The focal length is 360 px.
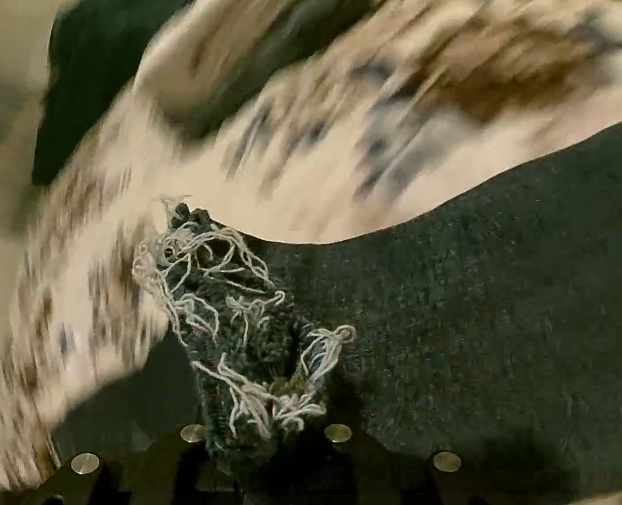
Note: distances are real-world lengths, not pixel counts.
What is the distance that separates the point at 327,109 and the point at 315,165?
6.4 centimetres

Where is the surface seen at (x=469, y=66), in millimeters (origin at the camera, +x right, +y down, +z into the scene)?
(126, -143, 225)

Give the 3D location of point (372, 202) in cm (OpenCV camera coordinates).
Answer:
(4.0, -3.2, 22.6)

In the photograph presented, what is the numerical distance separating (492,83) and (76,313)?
598 mm

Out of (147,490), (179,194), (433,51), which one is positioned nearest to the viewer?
(147,490)

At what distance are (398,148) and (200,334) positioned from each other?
0.190 m

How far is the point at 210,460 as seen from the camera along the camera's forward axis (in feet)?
0.243

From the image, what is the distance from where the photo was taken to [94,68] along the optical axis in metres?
1.309

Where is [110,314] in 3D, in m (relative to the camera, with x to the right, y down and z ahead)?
(-0.253, 0.077, 0.393)

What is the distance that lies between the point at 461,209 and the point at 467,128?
0.061m

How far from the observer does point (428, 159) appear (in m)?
0.213

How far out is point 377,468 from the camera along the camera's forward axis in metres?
0.067

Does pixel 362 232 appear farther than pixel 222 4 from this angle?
No

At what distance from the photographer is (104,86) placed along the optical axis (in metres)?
1.308

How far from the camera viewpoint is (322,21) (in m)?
0.410

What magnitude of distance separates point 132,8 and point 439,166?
188.0 centimetres

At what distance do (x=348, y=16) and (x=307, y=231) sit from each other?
1.161 feet

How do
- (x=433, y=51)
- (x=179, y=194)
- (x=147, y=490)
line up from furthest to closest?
(x=179, y=194), (x=433, y=51), (x=147, y=490)

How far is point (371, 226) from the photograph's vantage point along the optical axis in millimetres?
220

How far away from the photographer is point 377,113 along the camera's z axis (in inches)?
10.12

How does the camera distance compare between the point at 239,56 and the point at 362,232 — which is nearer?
the point at 362,232

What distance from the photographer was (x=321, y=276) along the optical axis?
228mm

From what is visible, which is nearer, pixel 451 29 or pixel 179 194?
pixel 451 29
